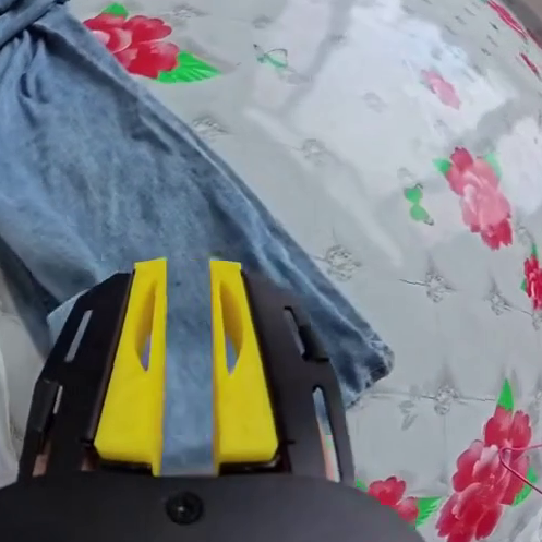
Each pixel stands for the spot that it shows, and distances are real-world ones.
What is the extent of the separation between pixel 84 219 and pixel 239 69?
0.810 ft

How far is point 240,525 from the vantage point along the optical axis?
0.04 m

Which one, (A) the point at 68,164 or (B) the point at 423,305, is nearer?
(A) the point at 68,164

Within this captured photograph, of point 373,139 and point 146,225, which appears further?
point 373,139

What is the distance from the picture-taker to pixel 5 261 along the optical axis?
20.9 cm

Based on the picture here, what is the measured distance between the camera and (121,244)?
0.23 m

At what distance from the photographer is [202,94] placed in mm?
294

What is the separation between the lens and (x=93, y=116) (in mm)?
256

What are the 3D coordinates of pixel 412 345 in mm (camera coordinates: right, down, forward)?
(143, 70, 292)

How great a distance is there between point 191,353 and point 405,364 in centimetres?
20.3

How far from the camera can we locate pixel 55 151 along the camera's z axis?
23.7 centimetres

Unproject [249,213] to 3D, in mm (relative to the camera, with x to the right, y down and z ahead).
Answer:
(-17, -49, 258)

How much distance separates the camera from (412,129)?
357 mm

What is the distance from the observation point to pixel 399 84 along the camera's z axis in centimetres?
37.6

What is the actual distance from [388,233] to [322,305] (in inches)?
4.45

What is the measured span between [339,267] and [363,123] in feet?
0.58

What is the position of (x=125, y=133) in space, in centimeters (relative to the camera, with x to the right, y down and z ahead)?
(-13.5, -13.8, 26.0)

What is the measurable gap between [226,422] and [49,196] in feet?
0.88

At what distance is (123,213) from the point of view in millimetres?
241

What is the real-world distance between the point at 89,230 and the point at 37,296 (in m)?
0.08
